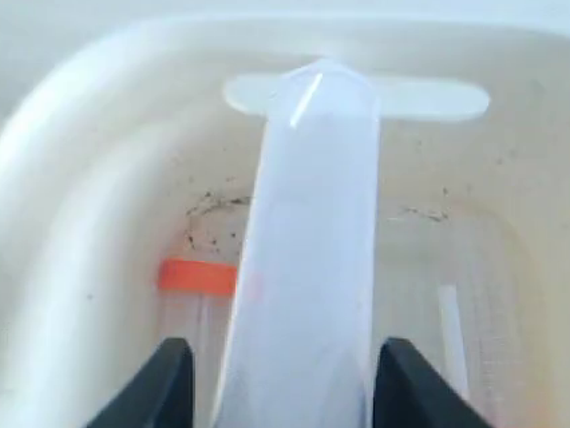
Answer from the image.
I want to know how far the spot at pixel (325,225) is from the camera. Answer in m. A rough figure will do. About 0.14 m
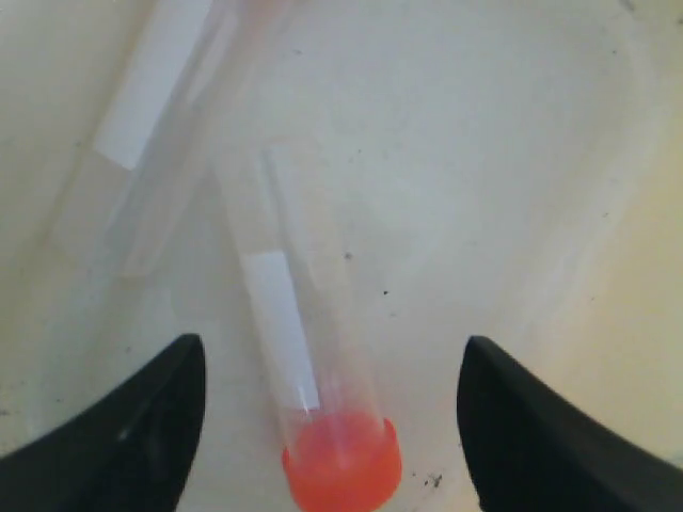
I want to know how far the spot at pixel (91,240) is from the camera. Answer in m. A rough figure will do. About 0.14 m
